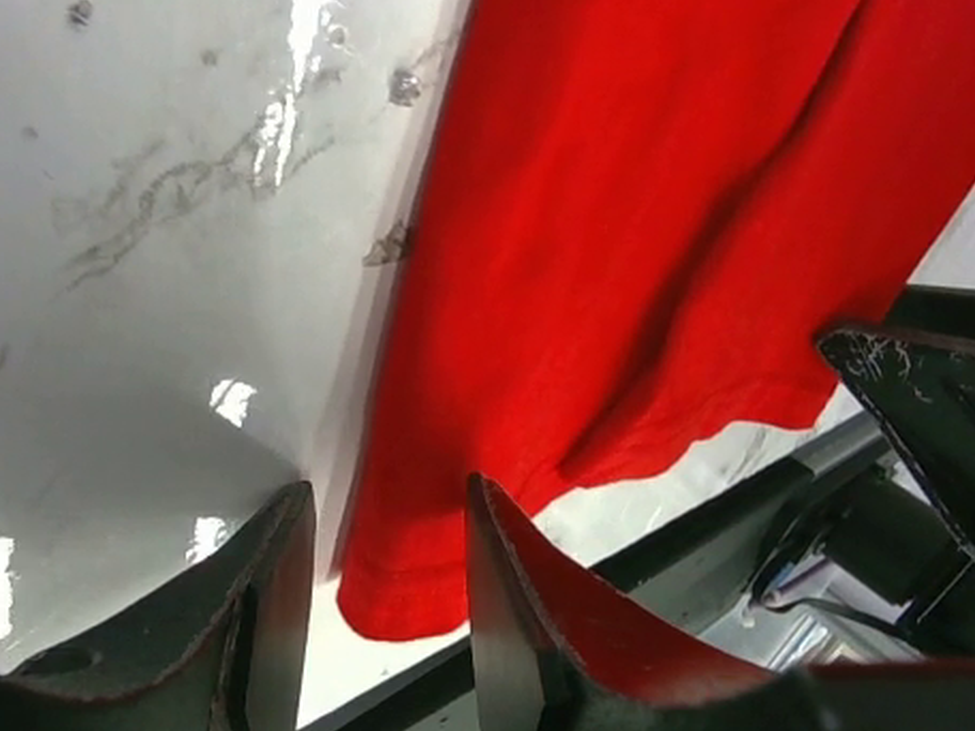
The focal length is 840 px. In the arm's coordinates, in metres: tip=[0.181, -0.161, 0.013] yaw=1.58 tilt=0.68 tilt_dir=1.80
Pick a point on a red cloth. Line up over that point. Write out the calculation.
Red cloth: at (738, 84)
Going straight down, the gripper lands at: (352, 463)
Error right in the image ≈ 0.090 m
Error up in the image ≈ 0.049 m
Image right, in the arm's axes = (cos(yaw), sin(yaw)) = (cos(1.58), sin(1.58)) = (-0.009, 1.000)
Image up, in the arm's axes = (-sin(yaw), cos(yaw)) = (-1.000, -0.009)
Move = error right × image right + error up × image up = 0.090 × (-0.009, 1.000) + 0.049 × (-1.000, -0.009) = (-0.050, 0.090) m
Target = tip + move = (0.181, -0.161) + (-0.050, 0.090) = (0.131, -0.071) m
Length of the move = √((-0.050)² + 0.090²) = 0.103 m
Lined up to begin with (within 0.02 m)? 0.103 ≥ 0.02, so no
